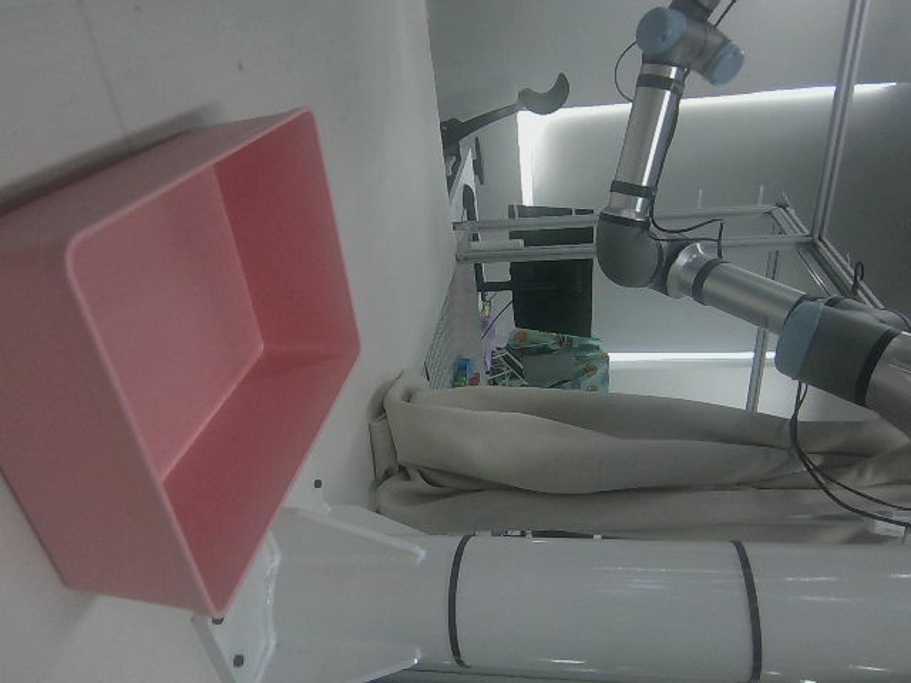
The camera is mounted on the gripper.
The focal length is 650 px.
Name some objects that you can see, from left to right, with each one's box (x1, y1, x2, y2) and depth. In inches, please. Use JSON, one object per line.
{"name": "pink plastic box", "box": [0, 111, 359, 616], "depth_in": 20.5}
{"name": "beige cloth", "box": [370, 373, 911, 542], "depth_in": 37.9}
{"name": "metal frame", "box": [453, 0, 881, 411], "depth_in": 59.7}

